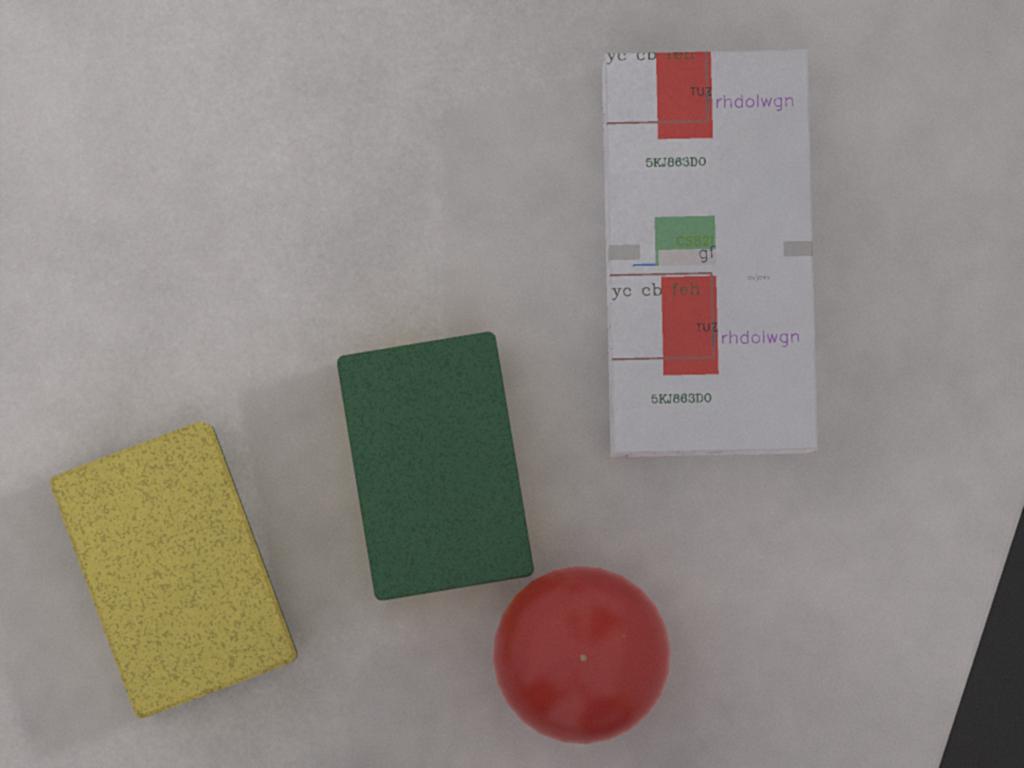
For the sponge at <435, 466> and point <1014, 716>, which is farther from the camera? Answer: point <1014, 716>
depth from camera for the box at <709, 253> Answer: It's roughly 4.9 feet from the lens.
What's the length of the vector from the box at <709, 253> to point <359, 378>? Answer: About 0.5 feet apart.
Say how far the sponge at <435, 466> is from point <634, 240>. Answer: My estimate is 0.4 feet.
